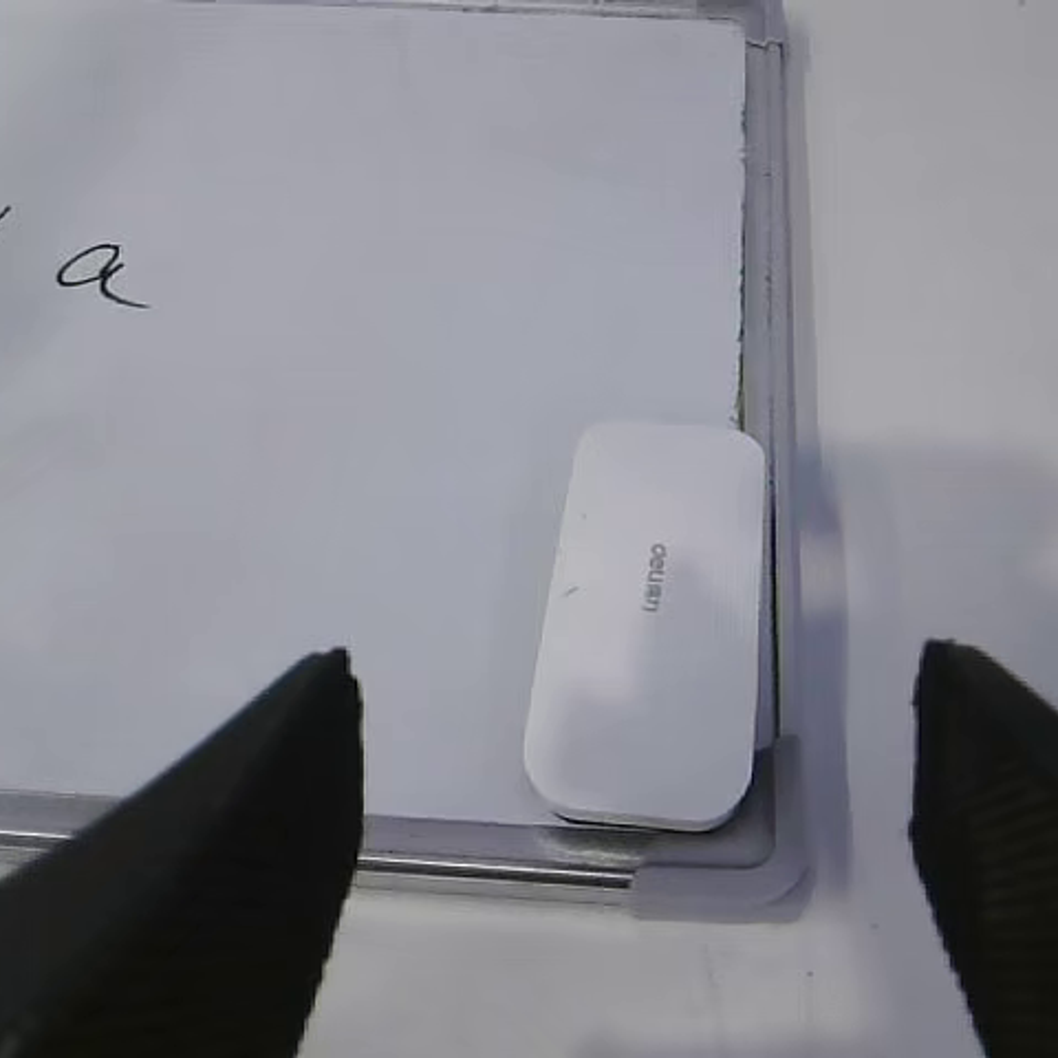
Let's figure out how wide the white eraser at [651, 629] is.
0.061 m
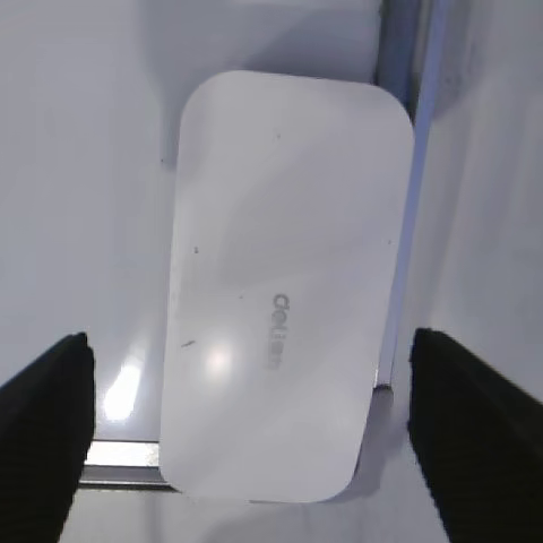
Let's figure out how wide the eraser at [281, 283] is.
0.062 m
